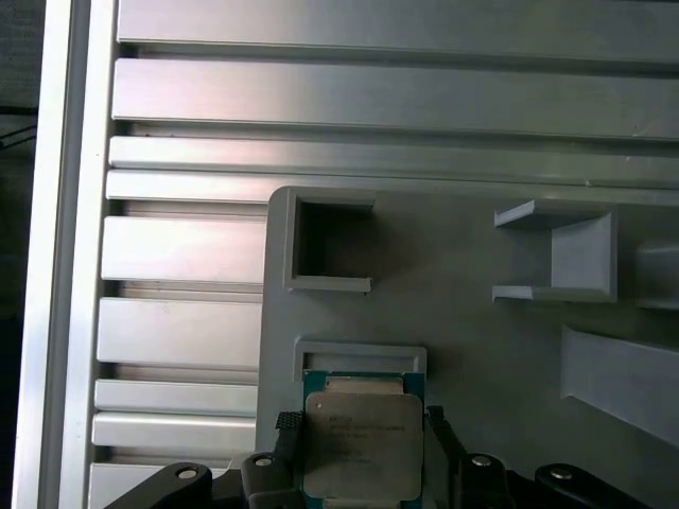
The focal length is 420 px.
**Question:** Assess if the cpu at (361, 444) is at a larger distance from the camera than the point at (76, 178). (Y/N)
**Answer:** N.

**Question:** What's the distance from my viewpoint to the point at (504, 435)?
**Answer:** Approx. 19.4 centimeters.

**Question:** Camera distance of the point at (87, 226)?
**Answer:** Approx. 20.6 centimeters.

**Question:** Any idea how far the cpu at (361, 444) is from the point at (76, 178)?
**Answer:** Approx. 18.5 centimeters.

